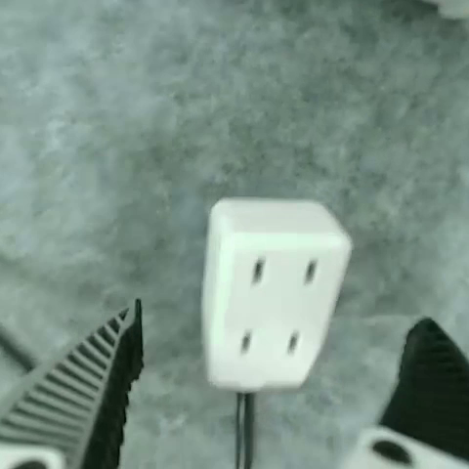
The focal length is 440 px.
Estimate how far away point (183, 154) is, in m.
0.110
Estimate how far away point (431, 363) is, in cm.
9.1
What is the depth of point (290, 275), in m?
0.099
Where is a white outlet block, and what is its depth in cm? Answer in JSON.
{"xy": [277, 253], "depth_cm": 9.6}
